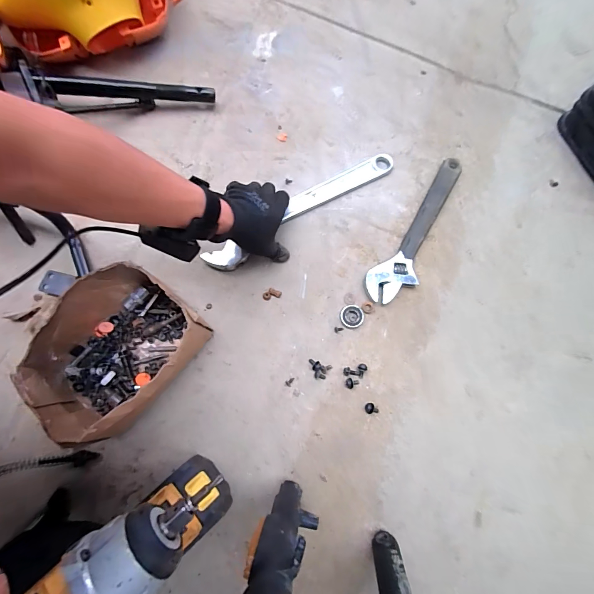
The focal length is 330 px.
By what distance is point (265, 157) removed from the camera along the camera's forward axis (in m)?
0.57

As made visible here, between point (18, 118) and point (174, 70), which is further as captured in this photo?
point (174, 70)

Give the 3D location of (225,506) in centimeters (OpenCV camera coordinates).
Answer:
(-8.4, 24.7, 38.6)

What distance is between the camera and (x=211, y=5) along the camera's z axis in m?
0.66

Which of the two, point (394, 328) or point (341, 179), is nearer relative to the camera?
point (394, 328)

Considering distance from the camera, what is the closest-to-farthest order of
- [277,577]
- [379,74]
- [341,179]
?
1. [277,577]
2. [341,179]
3. [379,74]

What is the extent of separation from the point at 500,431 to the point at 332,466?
24.3cm

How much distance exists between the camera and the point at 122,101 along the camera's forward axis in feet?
1.86

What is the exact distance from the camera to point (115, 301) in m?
0.48

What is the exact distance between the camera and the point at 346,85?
0.61m

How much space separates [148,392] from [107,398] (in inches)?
4.39

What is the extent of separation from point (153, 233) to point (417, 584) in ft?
1.76

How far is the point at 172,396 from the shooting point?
468mm

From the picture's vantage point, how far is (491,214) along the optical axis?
556mm

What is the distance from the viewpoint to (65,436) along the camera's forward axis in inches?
14.46

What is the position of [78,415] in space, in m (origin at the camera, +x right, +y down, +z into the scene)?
(-0.278, 0.151, 0.416)

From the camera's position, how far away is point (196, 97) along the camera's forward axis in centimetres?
57.5

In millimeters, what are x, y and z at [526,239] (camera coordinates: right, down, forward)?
(384, -95, 545)

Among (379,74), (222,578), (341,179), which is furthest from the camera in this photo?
(379,74)

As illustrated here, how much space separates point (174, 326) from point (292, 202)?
272mm

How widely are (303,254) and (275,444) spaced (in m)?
0.29

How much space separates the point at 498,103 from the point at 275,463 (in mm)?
740

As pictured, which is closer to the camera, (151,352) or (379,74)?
(151,352)
